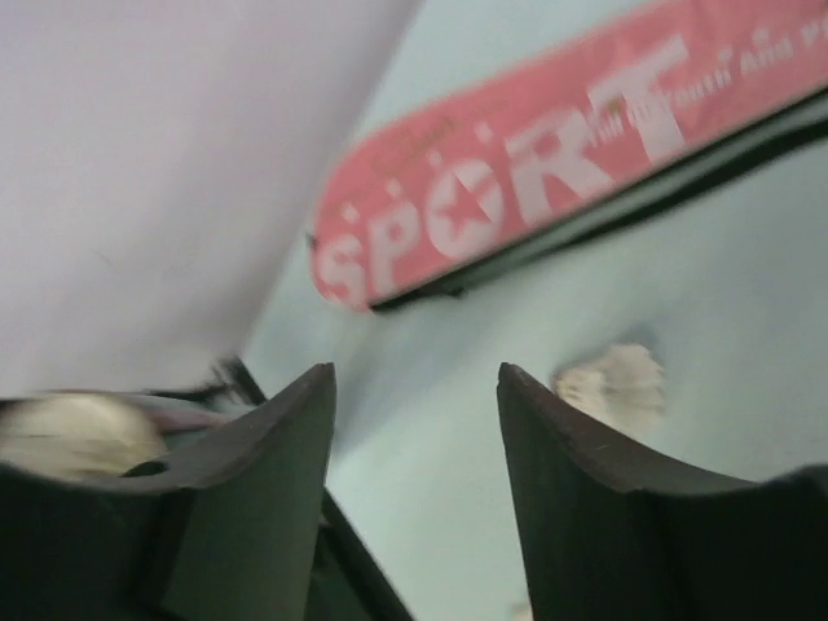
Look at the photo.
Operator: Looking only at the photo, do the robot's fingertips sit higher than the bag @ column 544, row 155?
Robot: No.
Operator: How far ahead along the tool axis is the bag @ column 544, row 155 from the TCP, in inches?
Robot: Still 12.9in.
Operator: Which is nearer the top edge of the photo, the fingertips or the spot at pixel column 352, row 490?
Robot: The fingertips are closer to the top edge than the spot at pixel column 352, row 490.
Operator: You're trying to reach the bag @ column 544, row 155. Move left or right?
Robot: Should be right.
